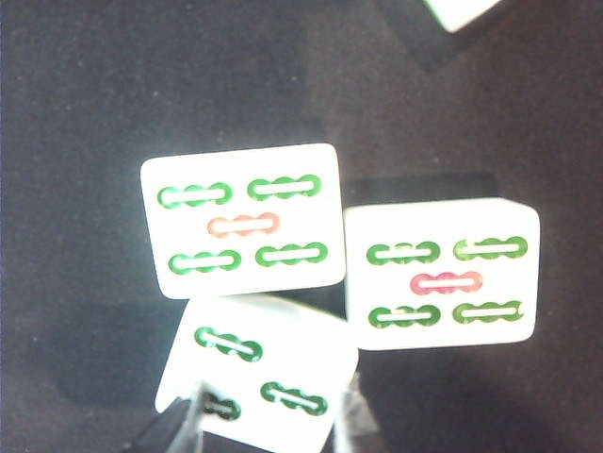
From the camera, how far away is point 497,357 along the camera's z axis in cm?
13.3

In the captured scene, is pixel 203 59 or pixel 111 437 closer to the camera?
pixel 203 59

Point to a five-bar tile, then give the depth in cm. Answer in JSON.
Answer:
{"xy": [242, 220], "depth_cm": 10.0}

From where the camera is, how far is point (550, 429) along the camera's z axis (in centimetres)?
13.9

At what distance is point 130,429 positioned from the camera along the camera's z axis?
0.136m

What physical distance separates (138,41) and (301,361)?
9.3 cm

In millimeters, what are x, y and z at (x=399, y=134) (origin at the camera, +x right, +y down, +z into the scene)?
(25, -26, 119)

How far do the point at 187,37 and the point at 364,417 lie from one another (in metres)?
0.101

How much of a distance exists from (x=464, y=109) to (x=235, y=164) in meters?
0.065

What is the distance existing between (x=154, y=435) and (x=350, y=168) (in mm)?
79

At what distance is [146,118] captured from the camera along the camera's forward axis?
117 millimetres

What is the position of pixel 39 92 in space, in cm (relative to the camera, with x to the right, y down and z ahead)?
(-7.2, -3.6, 11.5)

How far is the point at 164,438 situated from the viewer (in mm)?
78

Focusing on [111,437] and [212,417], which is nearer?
[212,417]

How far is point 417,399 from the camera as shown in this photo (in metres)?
0.136

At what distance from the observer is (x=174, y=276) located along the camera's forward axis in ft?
0.337

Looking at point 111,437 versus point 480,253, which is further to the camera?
point 111,437

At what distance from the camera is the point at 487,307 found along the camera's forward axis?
4.21 inches
